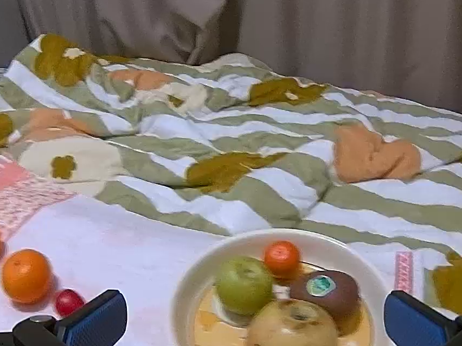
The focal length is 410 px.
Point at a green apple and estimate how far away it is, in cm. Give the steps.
Location: (245, 281)
Opposite edges: (244, 256), (244, 315)
Span in the image = 315 - 256 = 59 px
True span ~ 5.1 cm
Distance = focal length * true span / span in the image = 410 * 5.1 / 59 = 35.4 cm
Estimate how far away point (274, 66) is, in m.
1.465
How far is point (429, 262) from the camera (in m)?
0.588
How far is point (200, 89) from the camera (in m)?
1.186
